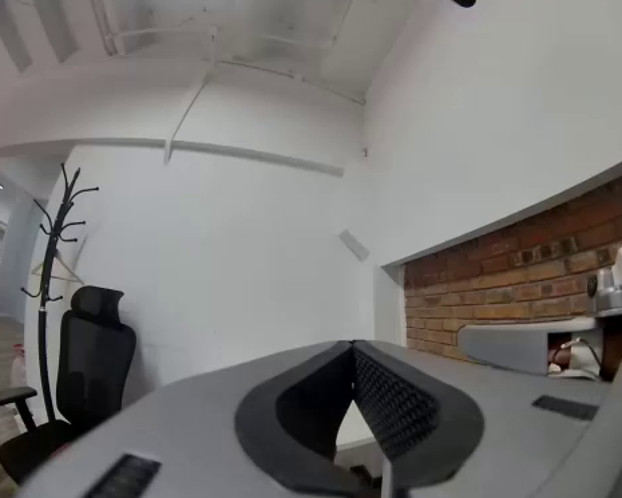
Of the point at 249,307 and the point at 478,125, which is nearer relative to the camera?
the point at 478,125

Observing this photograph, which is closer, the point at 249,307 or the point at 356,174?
the point at 249,307

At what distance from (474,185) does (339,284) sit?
959mm

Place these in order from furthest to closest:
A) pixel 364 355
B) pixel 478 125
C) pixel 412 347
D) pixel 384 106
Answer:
1. pixel 384 106
2. pixel 412 347
3. pixel 478 125
4. pixel 364 355

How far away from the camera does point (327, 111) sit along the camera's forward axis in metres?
1.662

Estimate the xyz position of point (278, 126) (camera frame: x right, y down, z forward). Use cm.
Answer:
(-29.4, -99.1, 150.2)

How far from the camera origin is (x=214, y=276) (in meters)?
1.173

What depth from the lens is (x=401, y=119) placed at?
3.530 ft

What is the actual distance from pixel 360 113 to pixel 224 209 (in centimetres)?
160.8

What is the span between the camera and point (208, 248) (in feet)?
3.978

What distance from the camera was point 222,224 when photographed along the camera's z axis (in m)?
1.270

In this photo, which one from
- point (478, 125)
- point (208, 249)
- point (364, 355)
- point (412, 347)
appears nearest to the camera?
point (364, 355)

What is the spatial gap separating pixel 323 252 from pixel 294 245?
0.190m

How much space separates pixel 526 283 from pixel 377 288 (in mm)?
792

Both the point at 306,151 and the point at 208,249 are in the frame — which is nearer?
the point at 208,249

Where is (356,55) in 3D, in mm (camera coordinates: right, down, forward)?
(354, -1895, 1446)

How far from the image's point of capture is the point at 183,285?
44.25 inches

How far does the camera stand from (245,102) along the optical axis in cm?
151.8

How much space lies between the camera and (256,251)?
1.264m

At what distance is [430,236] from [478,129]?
496 mm

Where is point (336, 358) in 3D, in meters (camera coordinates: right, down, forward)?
(0.011, 0.053, 0.091)

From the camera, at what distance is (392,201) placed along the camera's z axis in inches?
43.81

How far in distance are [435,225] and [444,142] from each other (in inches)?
15.66
